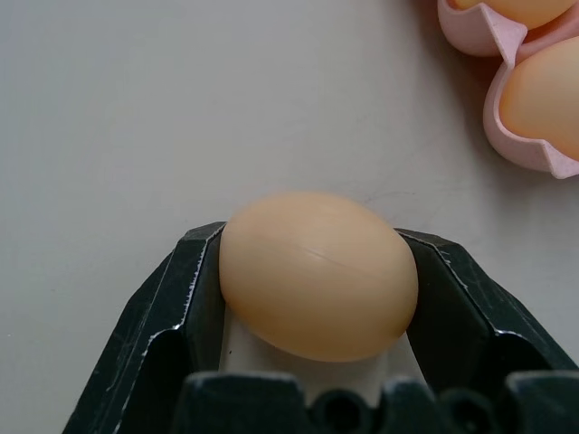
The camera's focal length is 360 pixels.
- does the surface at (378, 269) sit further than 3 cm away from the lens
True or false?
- True.
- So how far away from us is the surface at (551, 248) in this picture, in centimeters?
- 11.7 cm.
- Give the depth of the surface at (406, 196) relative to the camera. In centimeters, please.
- 11.9 cm.
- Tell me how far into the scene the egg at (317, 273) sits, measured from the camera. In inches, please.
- 2.8 in.
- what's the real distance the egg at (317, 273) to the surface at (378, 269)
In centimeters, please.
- 1.3 cm.
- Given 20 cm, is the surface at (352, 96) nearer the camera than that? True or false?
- True.
